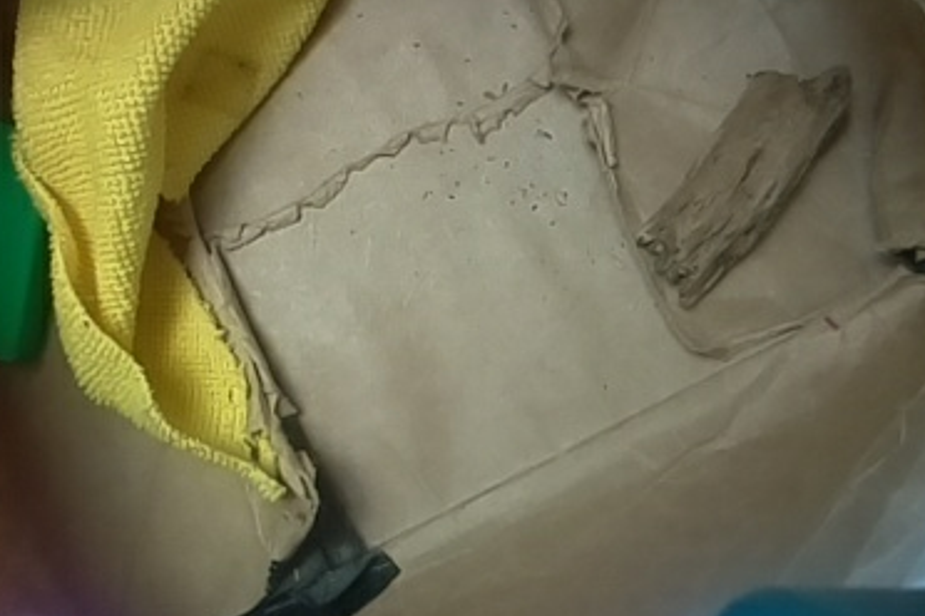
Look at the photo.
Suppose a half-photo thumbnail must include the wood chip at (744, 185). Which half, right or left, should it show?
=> Right.
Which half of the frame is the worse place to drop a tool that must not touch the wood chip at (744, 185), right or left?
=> Right.
